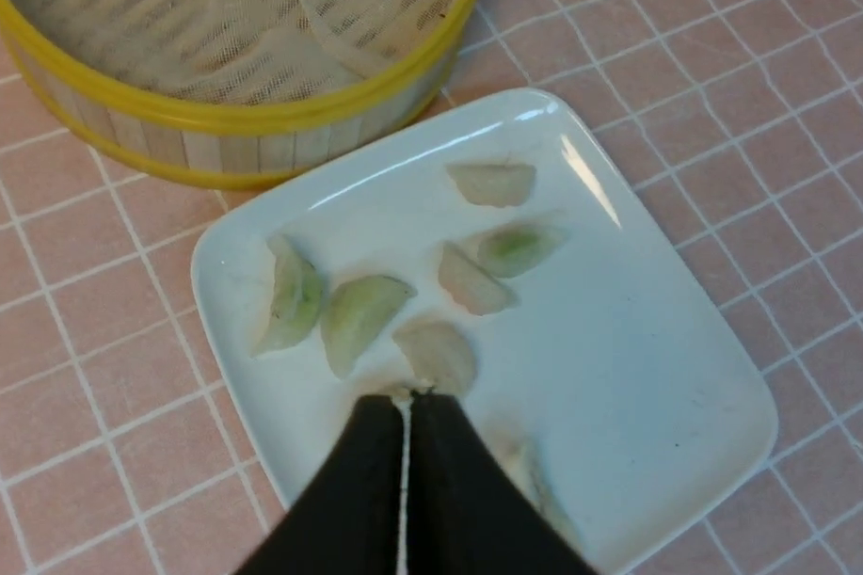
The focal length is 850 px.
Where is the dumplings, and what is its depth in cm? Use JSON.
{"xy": [358, 316], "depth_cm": 40.9}
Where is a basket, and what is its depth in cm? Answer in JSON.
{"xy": [208, 119], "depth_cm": 38.3}
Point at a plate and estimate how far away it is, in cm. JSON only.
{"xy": [631, 350], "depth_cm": 43.9}
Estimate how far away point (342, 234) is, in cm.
43.7
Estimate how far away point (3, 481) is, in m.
0.378
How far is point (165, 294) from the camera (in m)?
0.420
